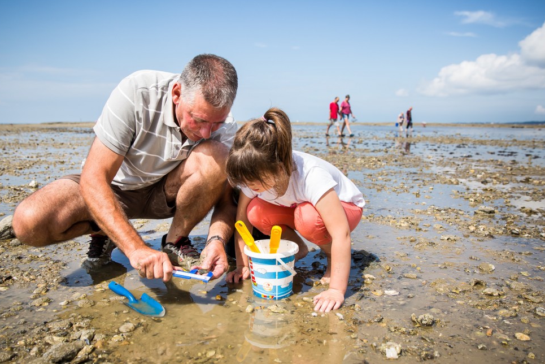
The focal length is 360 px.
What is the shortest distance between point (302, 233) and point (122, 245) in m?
1.29

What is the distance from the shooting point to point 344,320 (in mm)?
2233

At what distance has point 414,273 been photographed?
9.55 ft

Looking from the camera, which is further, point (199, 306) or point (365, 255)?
point (365, 255)

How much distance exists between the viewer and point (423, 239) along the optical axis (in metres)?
3.70

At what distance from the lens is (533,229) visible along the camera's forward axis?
3.92m

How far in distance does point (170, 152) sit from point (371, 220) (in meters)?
2.67

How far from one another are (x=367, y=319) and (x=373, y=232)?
1.88 m

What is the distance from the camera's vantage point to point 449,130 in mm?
35799

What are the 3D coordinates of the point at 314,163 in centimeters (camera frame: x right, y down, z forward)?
(31, -13, 269)

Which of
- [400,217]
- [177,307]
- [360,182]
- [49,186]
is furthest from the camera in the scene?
[360,182]

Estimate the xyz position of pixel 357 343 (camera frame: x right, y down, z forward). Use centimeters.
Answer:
(47, 88, 197)

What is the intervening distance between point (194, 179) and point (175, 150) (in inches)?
11.0

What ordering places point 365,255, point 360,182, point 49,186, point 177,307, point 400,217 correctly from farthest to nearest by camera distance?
point 360,182
point 400,217
point 365,255
point 49,186
point 177,307

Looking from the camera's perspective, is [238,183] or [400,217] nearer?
[238,183]

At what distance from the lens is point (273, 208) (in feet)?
9.63

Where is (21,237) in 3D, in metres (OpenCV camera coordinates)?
(-1.87, 0.41, 2.67)

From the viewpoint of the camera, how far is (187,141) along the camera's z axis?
293cm

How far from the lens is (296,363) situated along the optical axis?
1807 mm

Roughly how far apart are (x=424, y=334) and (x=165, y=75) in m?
2.65

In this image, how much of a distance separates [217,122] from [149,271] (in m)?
1.20

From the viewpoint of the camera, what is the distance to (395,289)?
264 centimetres
